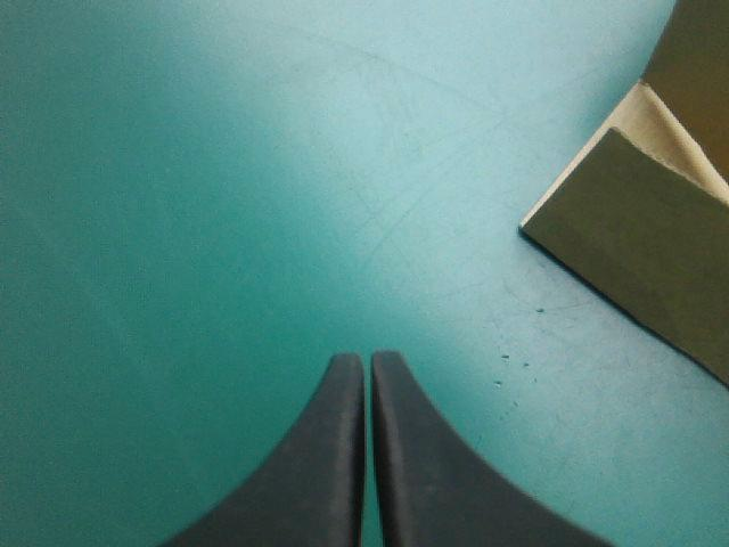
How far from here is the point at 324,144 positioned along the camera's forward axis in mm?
329

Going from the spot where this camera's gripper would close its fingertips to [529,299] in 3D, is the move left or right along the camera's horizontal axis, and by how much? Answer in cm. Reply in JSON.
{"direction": "right", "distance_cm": 8.7}

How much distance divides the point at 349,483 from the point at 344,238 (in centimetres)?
24.3

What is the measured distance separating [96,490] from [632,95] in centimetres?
36.2

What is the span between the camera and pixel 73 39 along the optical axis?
36.5 centimetres

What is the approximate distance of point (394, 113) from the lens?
12.81 inches

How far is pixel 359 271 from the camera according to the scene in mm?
312

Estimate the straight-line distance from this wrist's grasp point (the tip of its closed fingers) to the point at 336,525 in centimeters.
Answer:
5.8

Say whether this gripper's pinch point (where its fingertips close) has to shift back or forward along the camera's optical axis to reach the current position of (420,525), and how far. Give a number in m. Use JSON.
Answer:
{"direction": "back", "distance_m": 0.059}

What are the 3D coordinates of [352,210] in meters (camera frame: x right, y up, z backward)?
(-0.005, 0.020, -0.319)

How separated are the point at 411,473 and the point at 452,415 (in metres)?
0.230

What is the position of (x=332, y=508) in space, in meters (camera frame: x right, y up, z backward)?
(-0.003, -0.030, -0.066)

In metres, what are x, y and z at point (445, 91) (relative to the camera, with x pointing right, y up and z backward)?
(0.049, 0.088, -0.323)

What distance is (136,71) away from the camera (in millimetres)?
355

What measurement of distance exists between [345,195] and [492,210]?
0.082 meters

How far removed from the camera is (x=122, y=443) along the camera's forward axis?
314 millimetres

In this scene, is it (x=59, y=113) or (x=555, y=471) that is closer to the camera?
(x=555, y=471)

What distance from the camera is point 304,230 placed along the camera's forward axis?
1.053 ft

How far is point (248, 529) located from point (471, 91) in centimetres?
29.5

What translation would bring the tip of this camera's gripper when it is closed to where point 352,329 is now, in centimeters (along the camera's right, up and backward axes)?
(-0.6, -1.4, -18.7)

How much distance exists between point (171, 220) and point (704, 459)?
30.6 centimetres

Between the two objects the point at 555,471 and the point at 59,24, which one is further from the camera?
the point at 59,24

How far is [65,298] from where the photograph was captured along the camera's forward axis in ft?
1.095

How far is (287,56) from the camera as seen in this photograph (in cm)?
34.2

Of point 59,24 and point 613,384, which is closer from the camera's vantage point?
point 613,384
